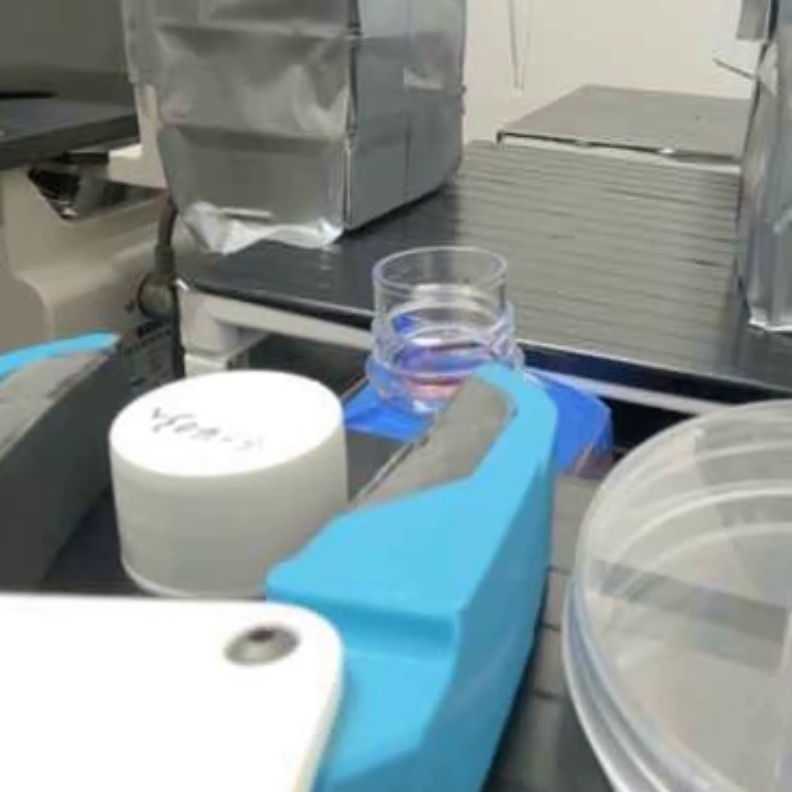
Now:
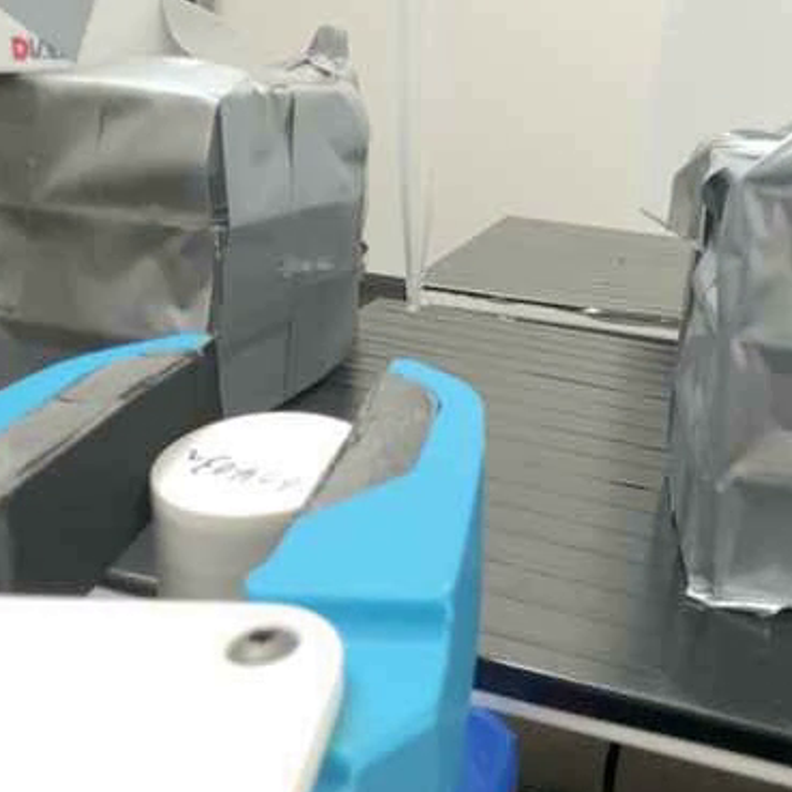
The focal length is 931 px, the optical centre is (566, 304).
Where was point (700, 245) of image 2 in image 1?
[766, 39]
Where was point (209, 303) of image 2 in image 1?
[346, 104]
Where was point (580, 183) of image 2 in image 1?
[657, 61]
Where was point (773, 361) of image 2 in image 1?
out of view
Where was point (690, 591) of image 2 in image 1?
[752, 320]
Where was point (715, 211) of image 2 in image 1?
out of view
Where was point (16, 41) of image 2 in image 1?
out of view
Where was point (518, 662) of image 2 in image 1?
[612, 356]
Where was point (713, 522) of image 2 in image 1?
[772, 261]
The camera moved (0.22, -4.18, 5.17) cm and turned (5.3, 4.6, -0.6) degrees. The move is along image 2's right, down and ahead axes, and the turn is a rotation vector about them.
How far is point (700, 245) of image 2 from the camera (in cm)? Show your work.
In image 1: (766, 39)
Lens distortion: small
With the camera's turn undone = (766, 39) rotated by (-5.3, -4.6, 0.6) degrees = (688, 135)
Disparity in y = 135 - 245 = -110 px
Pixels from centre = 135 - 304 = -169 px
Depth = (focal length * move down - pixels from centre * move ahead) / disparity = (931 * (-4.18) - (-169) * 5.17) / (-110) = (-3891.58 - (-873.73)) / (-110) = -3017.85 / (-110) = 27.4 cm
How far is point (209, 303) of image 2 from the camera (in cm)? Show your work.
In image 1: (346, 104)
Lens distortion: small
With the camera's turn undone = (346, 104) rotated by (-5.3, -4.6, 0.6) degrees = (271, 187)
Disparity in y = 187 - 303 = -116 px
Pixels from centre = 187 - 304 = -117 px
Depth = (focal length * move down - pixels from centre * move ahead) / disparity = (931 * (-4.18) - (-117) * 5.17) / (-116) = (-3891.58 - (-604.89)) / (-116) = -3286.69 / (-116) = 28.3 cm
